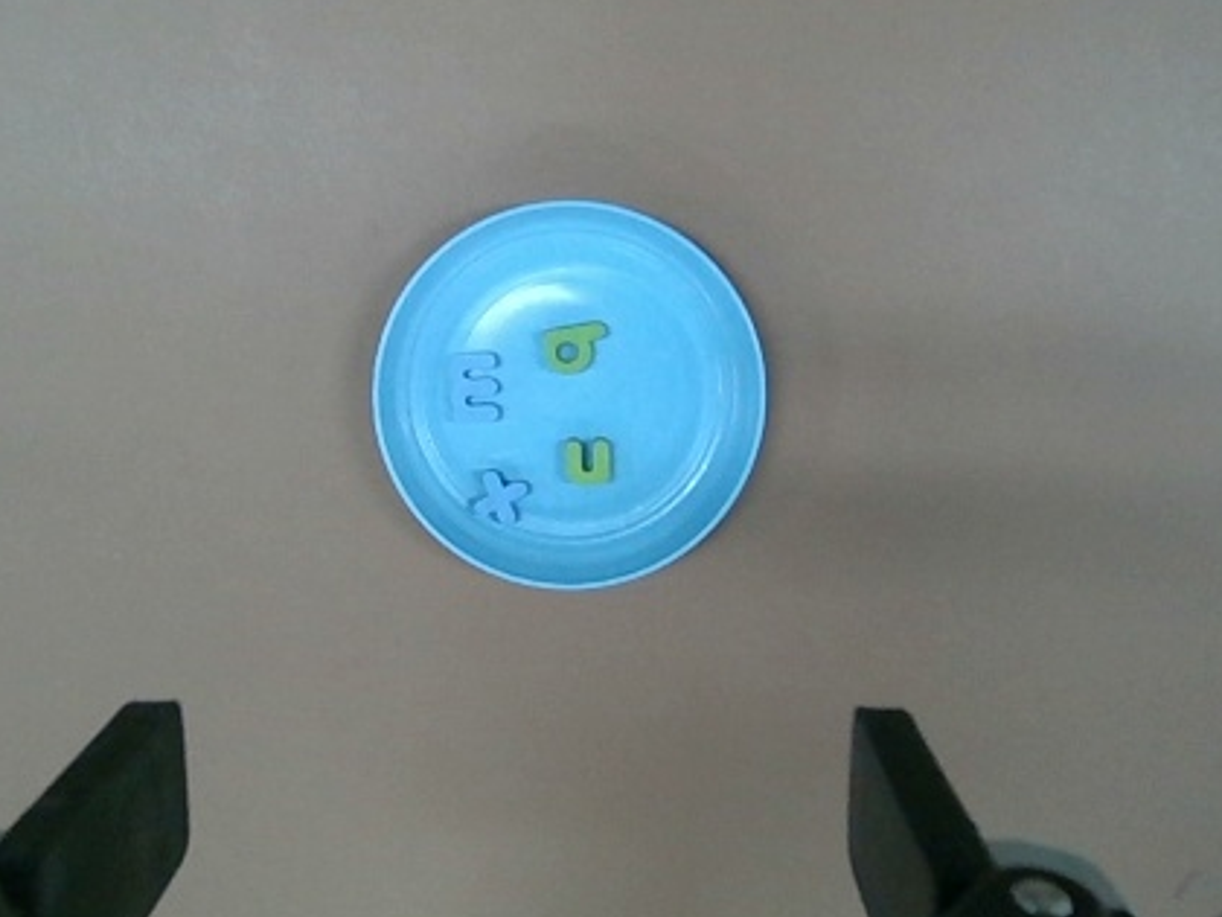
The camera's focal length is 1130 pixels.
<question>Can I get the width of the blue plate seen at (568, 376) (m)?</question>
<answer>0.199</answer>
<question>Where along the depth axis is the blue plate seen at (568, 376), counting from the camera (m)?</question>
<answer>0.595</answer>
